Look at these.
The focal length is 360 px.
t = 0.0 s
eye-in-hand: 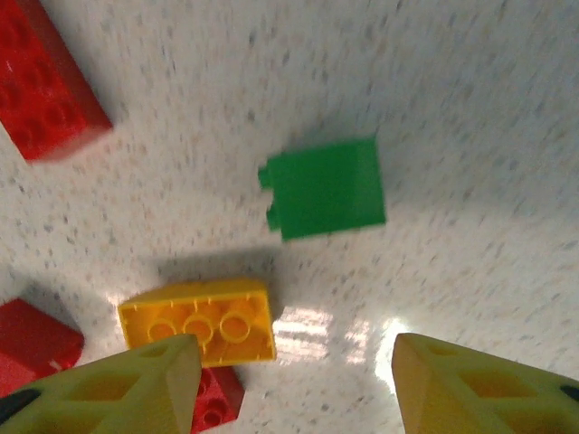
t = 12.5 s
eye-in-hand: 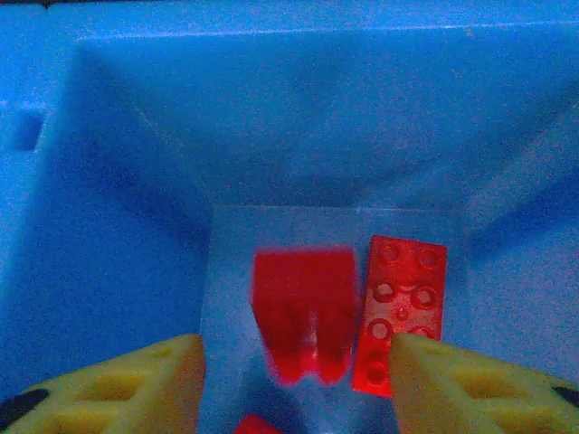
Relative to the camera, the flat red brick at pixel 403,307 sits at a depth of 14.4 centimetres.
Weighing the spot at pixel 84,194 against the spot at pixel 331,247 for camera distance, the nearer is the spot at pixel 84,194.
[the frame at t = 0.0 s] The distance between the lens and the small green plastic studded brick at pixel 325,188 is 12.5 centimetres.
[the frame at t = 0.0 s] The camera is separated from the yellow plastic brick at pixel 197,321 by 15.3 centimetres.
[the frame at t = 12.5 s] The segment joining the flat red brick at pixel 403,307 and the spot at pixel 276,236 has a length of 6.8 centimetres.
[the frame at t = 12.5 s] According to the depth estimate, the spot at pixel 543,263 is 11.2 centimetres from the camera.
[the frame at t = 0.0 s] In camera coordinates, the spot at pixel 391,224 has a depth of 15.7 centimetres.
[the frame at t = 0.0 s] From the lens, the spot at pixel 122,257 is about 16.8 centimetres away.
